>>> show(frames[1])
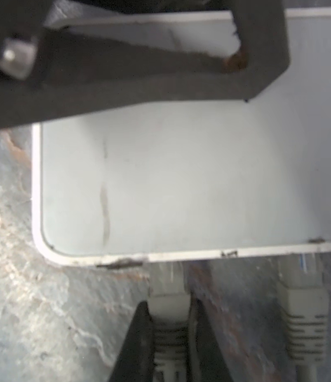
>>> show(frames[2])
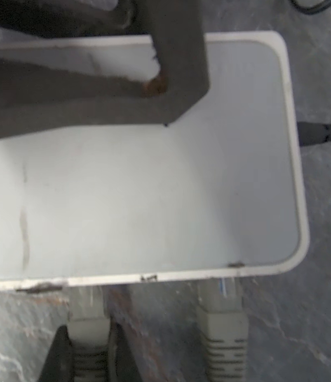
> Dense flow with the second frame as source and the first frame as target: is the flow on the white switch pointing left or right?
right
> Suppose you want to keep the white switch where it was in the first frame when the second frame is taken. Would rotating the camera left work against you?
no
